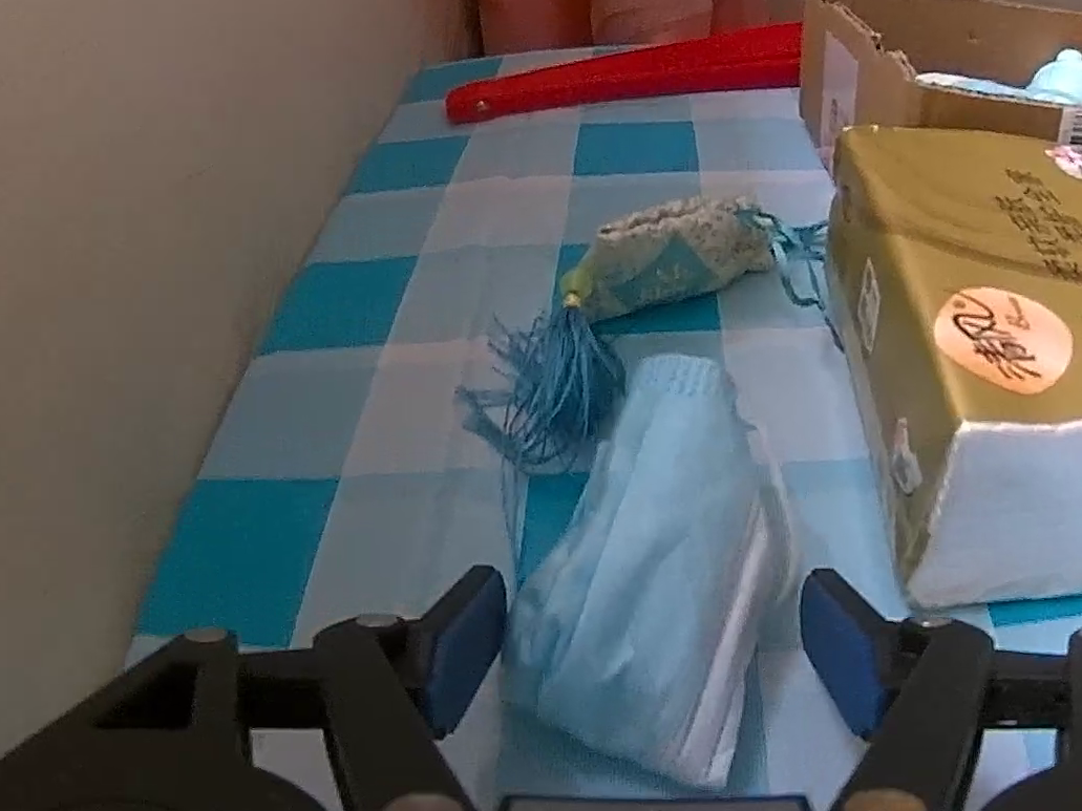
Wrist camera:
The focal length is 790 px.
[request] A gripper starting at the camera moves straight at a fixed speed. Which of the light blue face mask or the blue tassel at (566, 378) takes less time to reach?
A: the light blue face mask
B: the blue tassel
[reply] A
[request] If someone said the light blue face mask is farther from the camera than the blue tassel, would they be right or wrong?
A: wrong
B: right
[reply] A
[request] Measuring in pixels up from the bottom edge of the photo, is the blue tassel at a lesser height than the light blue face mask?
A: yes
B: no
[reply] B
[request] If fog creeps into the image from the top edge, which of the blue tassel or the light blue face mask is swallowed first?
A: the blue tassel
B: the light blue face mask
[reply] A
